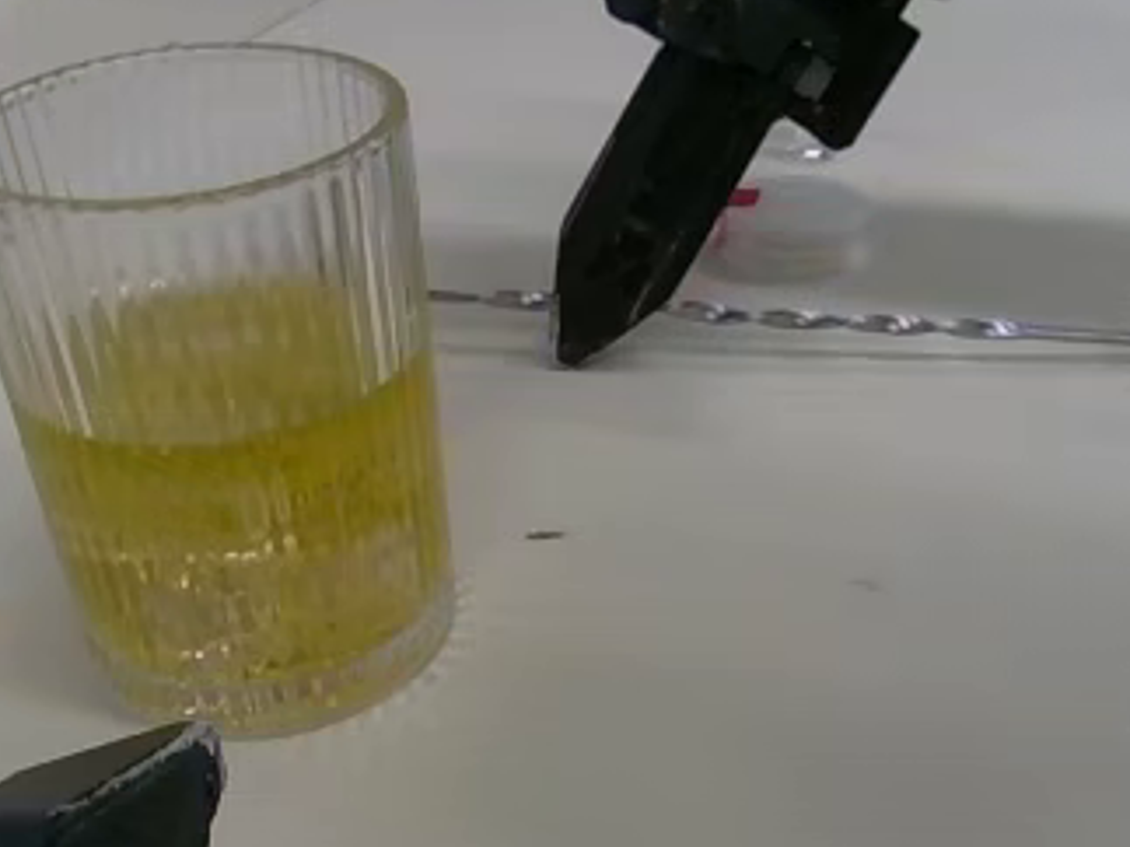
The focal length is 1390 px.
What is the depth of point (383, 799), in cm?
22.6
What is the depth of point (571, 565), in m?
0.27
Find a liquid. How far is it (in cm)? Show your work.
Pixel: (253, 526)
Endpoints: (53, 534), (442, 487)
Apparent size = sqrt((442 - 53)**2 + (534 - 487)**2) = 392 px
Actual size ~ 6.4 cm
Distance = focal length * actual size / apparent size = 1390 * 6.4 / 392 = 22.7 cm
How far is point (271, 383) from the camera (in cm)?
20.3
